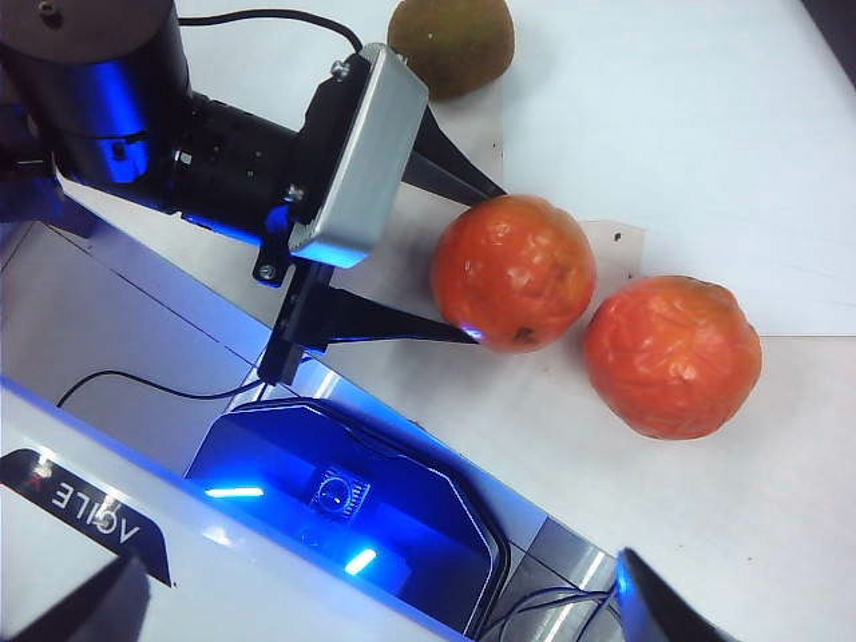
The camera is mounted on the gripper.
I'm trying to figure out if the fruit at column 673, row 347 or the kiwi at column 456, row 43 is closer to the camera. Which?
the fruit
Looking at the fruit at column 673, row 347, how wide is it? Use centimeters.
about 7.1 centimeters
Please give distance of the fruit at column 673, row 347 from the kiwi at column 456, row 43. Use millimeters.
about 198 millimeters
